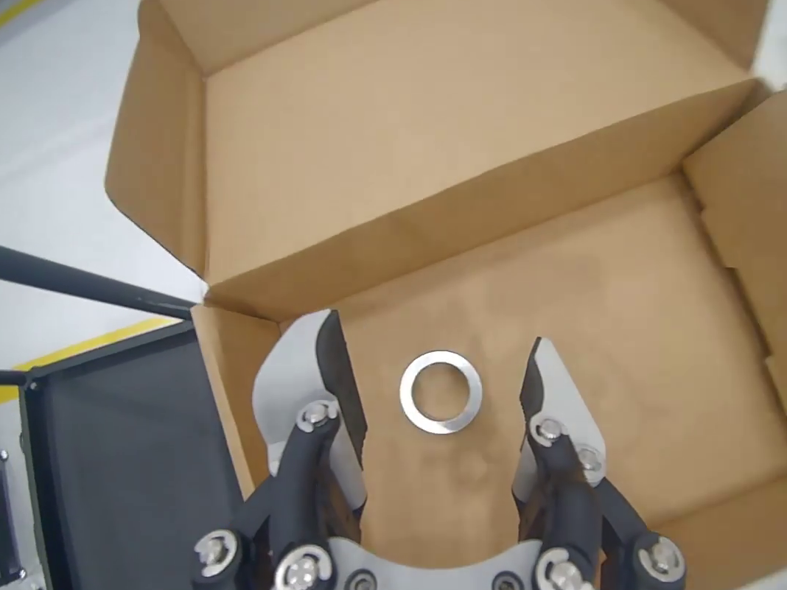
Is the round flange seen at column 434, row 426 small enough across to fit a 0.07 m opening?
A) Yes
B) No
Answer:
A)
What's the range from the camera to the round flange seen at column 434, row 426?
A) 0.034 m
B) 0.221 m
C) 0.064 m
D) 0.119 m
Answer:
B)
